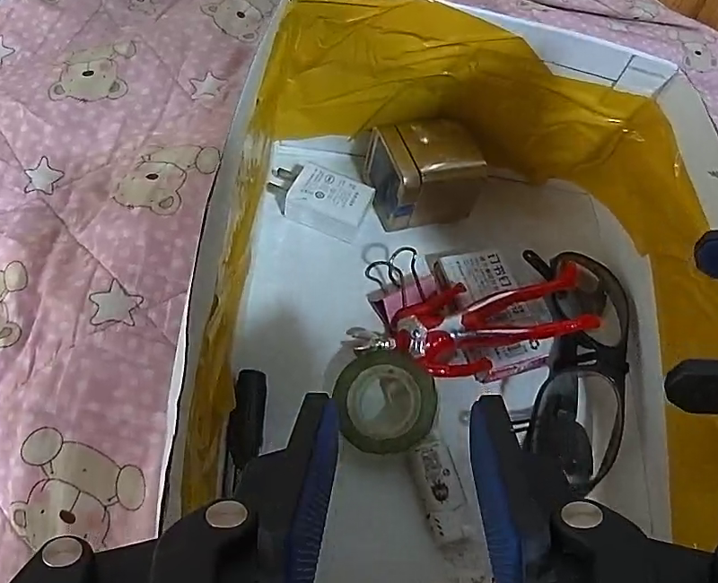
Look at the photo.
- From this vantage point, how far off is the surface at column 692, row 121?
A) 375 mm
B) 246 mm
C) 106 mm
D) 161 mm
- B
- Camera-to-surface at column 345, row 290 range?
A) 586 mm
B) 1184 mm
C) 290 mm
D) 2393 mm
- C
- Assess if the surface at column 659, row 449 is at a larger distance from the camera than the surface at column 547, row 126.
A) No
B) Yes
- A
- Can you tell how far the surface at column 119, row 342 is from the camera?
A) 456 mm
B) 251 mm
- B
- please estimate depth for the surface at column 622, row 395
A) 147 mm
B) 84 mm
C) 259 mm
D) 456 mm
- C
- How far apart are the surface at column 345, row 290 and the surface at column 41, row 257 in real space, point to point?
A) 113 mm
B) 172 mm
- B
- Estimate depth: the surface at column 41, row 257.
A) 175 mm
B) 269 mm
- B
